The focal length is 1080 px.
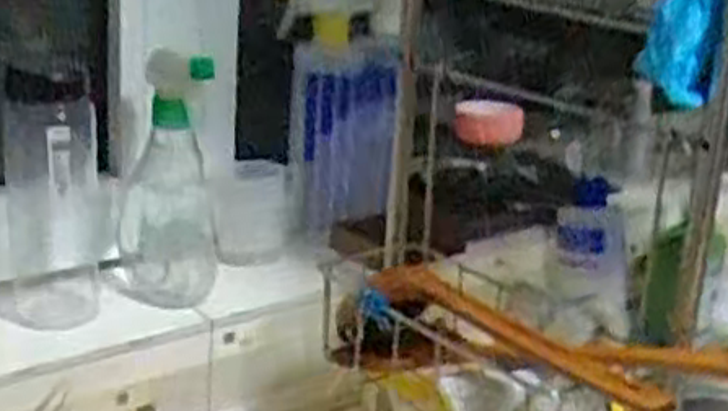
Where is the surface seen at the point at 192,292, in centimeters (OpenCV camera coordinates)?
(-14.0, 7.1, 87.8)

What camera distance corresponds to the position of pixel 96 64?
31.66 inches

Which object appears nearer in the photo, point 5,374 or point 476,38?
point 5,374

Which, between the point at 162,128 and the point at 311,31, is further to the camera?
the point at 311,31

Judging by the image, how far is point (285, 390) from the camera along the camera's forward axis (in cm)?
89.3

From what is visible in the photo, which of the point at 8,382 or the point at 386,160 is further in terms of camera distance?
the point at 386,160

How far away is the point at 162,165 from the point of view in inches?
33.06

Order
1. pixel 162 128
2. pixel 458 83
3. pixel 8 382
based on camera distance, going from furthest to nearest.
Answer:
pixel 458 83 > pixel 162 128 > pixel 8 382

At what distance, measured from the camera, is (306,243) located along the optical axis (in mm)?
952

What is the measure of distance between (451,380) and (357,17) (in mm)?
353

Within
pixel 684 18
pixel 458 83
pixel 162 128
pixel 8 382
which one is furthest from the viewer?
pixel 458 83

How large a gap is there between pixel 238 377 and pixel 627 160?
573mm

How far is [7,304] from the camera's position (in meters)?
0.831

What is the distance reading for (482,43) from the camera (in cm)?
91.8

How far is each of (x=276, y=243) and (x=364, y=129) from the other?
0.427 feet

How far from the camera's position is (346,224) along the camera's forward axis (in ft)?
3.239

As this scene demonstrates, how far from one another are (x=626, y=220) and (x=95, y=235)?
20.07 inches

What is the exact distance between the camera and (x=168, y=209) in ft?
2.889

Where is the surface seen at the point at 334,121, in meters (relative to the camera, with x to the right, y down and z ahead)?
(-0.026, -0.073, 0.947)

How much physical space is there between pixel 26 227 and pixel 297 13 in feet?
0.960

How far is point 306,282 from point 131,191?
0.543 ft

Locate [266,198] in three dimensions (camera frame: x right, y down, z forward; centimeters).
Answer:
(-8.4, -0.6, 92.2)

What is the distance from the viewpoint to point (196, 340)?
0.832m
